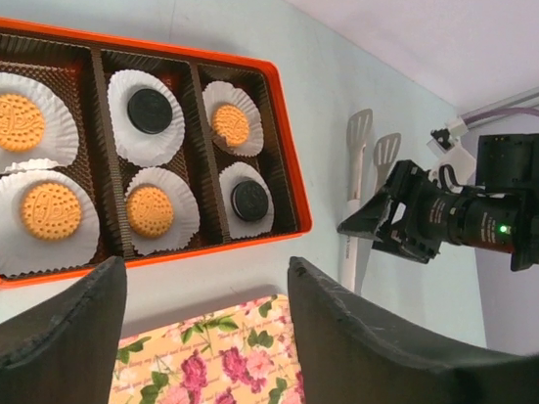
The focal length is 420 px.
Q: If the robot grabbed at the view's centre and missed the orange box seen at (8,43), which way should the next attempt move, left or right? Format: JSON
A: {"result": "left"}
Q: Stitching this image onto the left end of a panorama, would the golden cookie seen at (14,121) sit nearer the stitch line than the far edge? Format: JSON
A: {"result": "no"}
